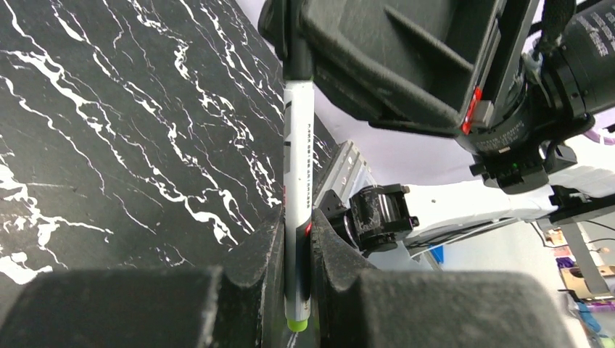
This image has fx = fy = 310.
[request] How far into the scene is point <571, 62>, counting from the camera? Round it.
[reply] That's 0.17 m.
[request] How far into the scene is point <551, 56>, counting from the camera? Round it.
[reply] That's 0.18 m.
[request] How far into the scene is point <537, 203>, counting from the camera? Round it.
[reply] That's 0.41 m.
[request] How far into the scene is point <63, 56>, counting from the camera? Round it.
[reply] That's 0.30 m.
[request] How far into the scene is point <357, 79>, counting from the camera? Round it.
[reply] That's 0.11 m.
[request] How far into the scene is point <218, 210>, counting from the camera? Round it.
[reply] That's 0.37 m.
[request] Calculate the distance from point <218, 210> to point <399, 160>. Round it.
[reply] Around 0.47 m.
